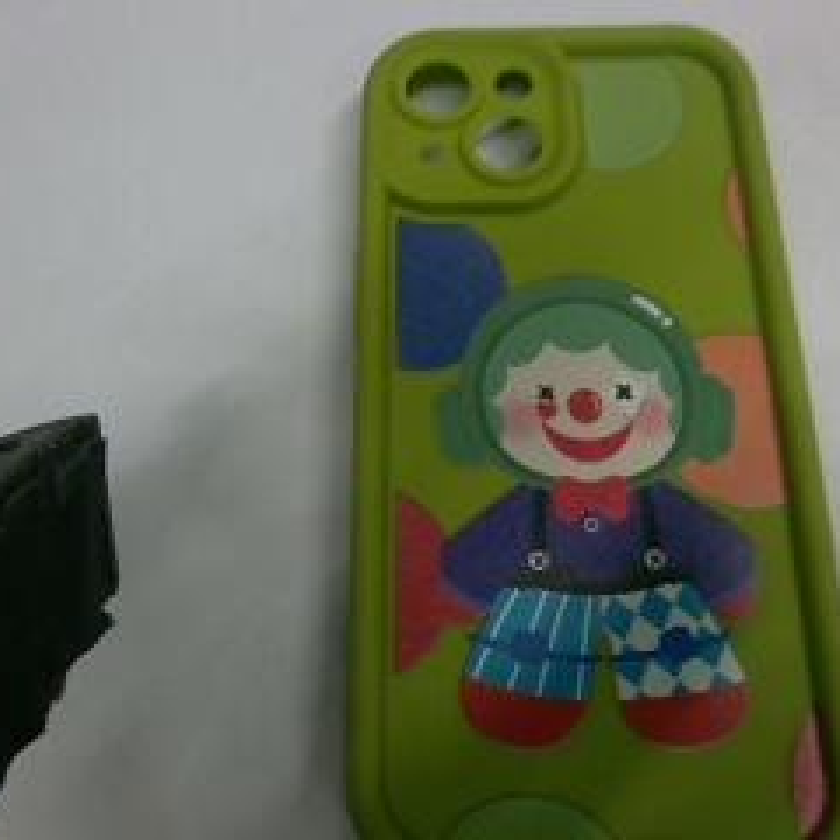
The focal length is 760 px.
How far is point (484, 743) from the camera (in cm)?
11.2
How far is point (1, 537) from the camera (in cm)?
6.6
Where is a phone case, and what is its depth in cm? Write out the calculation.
Pixel: (603, 680)
Edge pixels: (358, 434), (810, 434)
Size in pixels = 810 - 358 = 452 px
True size ~ 7.4 cm
Distance from the camera = focal length * true size / size in pixels = 760 * 7.4 / 452 = 12.4 cm
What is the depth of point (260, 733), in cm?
12.4
